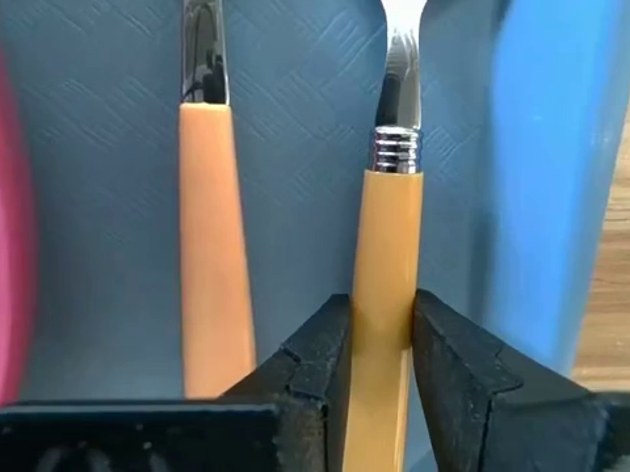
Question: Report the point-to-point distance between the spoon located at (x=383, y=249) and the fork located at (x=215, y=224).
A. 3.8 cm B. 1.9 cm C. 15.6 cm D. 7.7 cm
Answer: A

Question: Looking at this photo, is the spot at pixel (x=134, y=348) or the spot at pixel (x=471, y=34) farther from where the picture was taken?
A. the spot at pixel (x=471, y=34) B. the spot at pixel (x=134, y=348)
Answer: B

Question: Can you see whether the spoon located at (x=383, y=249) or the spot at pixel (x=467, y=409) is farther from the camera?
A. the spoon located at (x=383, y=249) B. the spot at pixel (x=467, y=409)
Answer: A

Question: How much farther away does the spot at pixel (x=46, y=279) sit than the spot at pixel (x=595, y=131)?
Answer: 2.4 cm

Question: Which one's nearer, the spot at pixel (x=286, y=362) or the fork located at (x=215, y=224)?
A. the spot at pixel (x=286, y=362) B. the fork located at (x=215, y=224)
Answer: A

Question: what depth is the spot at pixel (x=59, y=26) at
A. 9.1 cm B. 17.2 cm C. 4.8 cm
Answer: A

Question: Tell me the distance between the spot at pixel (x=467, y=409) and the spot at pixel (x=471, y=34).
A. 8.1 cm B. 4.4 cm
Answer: A

